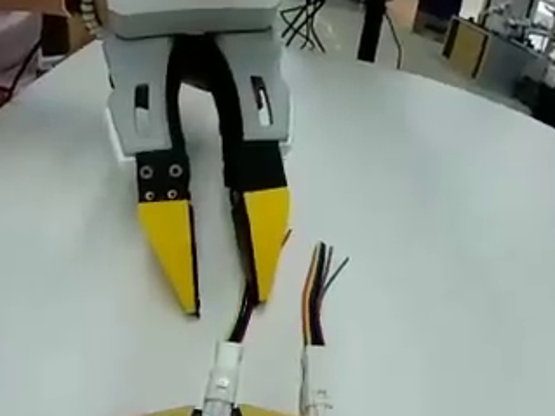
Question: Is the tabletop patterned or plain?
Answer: Plain, no pattern

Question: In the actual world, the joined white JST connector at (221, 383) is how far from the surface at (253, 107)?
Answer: Around 116 millimeters, point to point.

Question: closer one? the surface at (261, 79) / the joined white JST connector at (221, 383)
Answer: The joined white JST connector at (221, 383) is nearer the lens.

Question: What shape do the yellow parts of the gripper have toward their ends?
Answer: Tapered to a narrow tip

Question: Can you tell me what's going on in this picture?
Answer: A robot gripper with yellow-tipped jaws is positioned over a white table, near bundles of thin colored wires attached to white connectors, with a blurry room behind.

